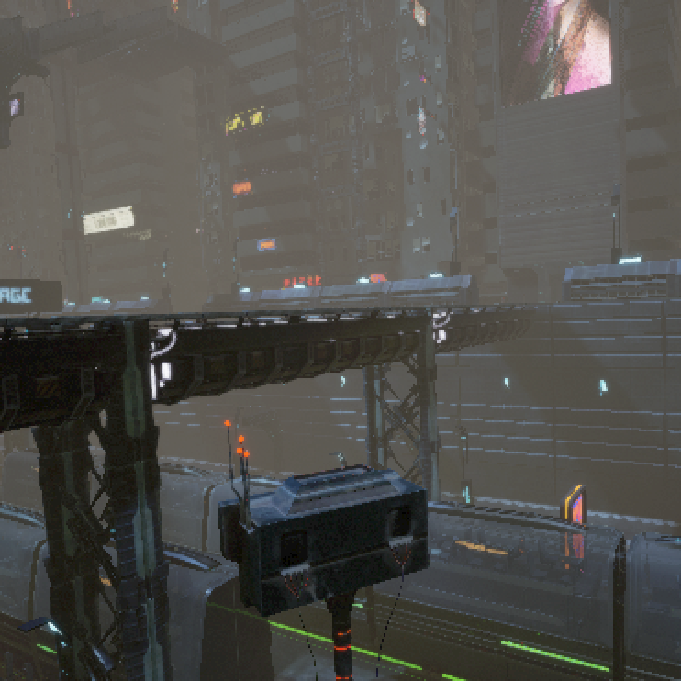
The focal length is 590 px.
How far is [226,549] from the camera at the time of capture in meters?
8.38

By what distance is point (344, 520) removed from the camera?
8144mm

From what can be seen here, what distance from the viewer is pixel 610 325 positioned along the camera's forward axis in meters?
31.3

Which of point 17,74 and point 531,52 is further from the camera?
point 531,52

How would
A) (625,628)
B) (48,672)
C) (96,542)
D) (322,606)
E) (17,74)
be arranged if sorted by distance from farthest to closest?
1. (17,74)
2. (322,606)
3. (48,672)
4. (625,628)
5. (96,542)

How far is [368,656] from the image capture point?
21816mm

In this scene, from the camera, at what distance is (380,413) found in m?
25.5

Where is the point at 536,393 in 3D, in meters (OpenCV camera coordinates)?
(11.84, 3.21, 34.17)

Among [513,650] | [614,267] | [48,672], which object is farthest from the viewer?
[614,267]

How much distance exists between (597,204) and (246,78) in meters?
36.1

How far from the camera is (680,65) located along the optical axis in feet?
185

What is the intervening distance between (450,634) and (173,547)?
365 inches

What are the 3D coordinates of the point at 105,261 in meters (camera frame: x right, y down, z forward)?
(-28.91, -9.75, 76.33)

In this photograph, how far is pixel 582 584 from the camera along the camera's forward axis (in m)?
17.7

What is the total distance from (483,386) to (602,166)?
62.7 feet

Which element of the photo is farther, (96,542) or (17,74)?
(17,74)

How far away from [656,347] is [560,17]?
4579cm

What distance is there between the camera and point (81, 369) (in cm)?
1118

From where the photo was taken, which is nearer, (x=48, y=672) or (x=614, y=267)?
(x=48, y=672)

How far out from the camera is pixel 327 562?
8.08 metres

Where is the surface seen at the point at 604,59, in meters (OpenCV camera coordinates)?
(26.87, -28.33, 57.85)

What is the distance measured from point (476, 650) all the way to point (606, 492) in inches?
694

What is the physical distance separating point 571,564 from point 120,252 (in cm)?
6821
